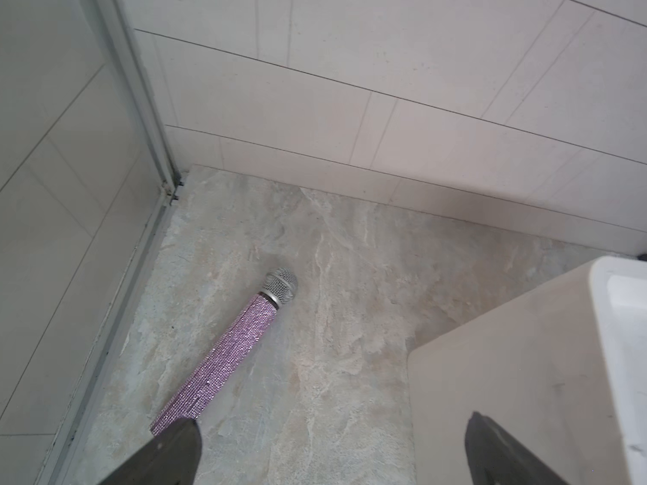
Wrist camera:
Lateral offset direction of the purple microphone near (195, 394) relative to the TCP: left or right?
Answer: Pretty sure it's left.
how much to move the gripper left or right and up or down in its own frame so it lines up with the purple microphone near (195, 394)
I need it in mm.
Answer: It's 155 mm left and 181 mm down in the gripper's frame.
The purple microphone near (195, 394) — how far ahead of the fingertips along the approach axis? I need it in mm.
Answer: Estimated 163 mm.
